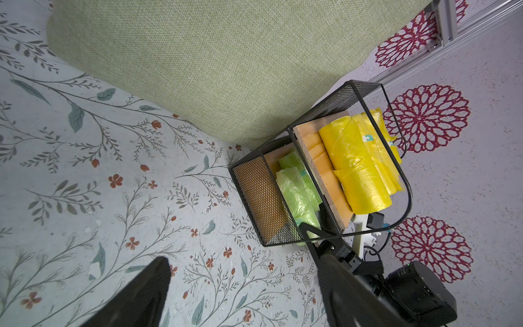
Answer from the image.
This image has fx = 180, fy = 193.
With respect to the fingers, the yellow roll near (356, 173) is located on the right.
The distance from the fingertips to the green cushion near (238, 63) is 19.9 cm.
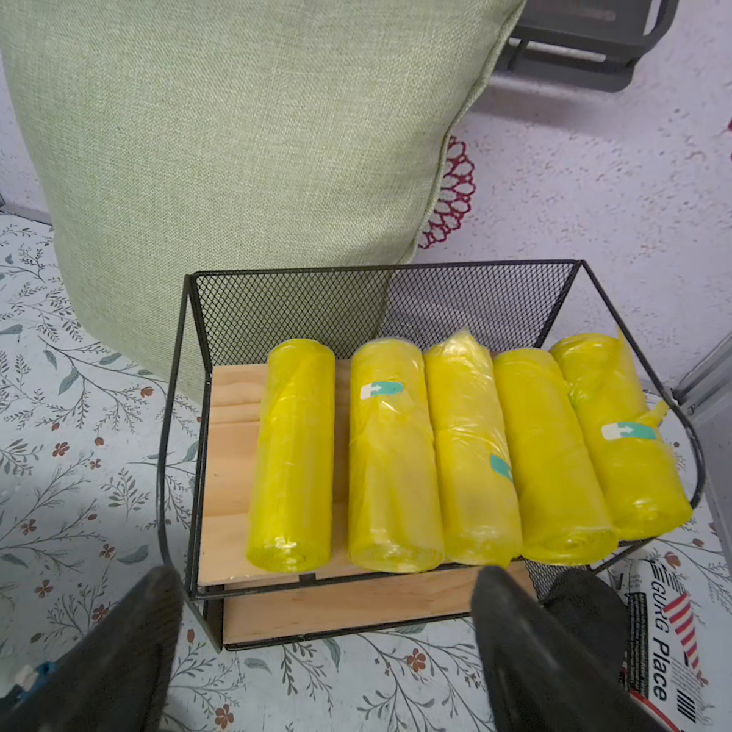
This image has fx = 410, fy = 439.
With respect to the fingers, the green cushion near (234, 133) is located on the left.
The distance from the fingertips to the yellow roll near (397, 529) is 12.9 cm.
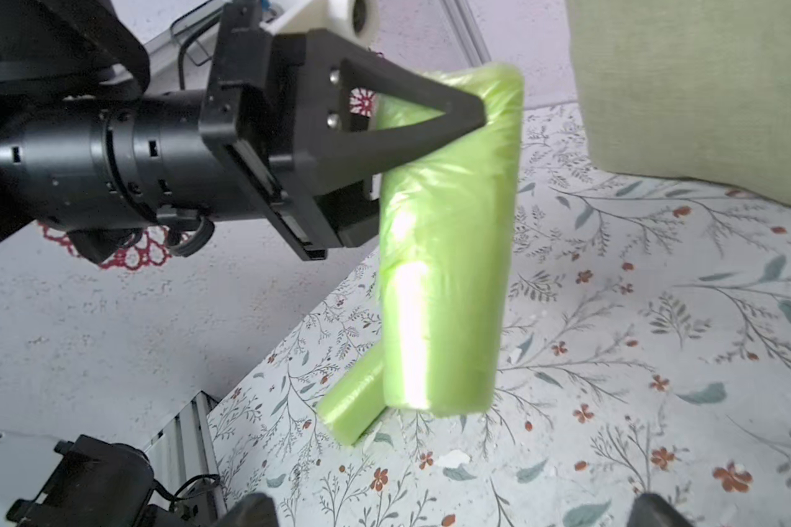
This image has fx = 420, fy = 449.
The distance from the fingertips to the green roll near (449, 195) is 11.7 cm.
